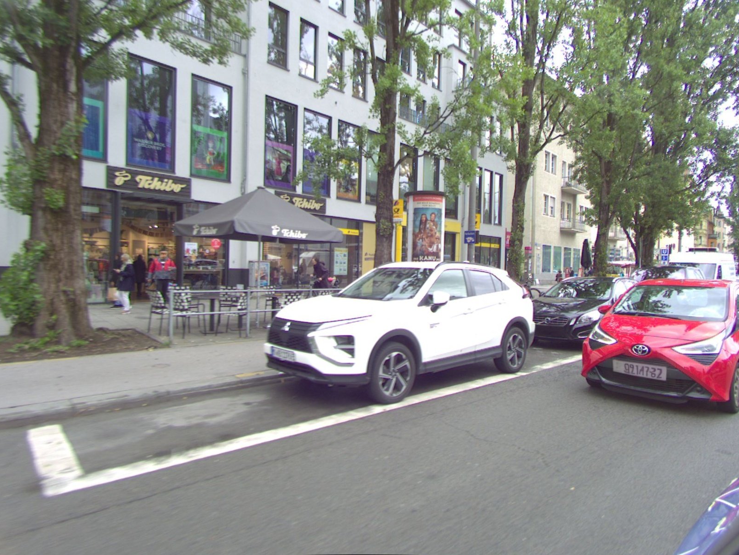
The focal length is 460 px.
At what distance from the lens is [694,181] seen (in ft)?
87.5

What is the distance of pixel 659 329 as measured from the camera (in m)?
5.42

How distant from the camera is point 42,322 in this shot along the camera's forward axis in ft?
24.5

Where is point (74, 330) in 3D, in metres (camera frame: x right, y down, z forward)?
(-5.07, 0.88, 7.79)

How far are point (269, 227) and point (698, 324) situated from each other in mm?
7116

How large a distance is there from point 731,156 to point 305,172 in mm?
23263

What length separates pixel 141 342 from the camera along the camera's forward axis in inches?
321

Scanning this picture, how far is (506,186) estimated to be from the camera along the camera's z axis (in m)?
32.7

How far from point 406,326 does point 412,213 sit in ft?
36.7

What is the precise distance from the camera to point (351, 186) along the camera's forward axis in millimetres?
21552

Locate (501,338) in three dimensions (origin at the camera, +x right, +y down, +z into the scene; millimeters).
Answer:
(1931, 856, 6771)

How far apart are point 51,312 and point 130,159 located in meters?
8.75

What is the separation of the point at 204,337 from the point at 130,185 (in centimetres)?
840

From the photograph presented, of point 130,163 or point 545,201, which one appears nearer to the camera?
point 130,163

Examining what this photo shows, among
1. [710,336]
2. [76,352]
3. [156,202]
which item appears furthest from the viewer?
[156,202]

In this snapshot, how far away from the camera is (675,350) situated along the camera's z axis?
5205 millimetres

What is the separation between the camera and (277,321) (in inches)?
219

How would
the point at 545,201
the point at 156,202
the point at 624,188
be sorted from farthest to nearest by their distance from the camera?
1. the point at 545,201
2. the point at 624,188
3. the point at 156,202

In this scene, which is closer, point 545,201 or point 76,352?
point 76,352

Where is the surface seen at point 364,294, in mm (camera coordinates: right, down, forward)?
(-72, 211, 5984)

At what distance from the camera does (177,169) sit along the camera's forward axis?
51.7 ft

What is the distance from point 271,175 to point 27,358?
41.8 feet

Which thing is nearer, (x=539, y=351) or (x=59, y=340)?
(x=59, y=340)
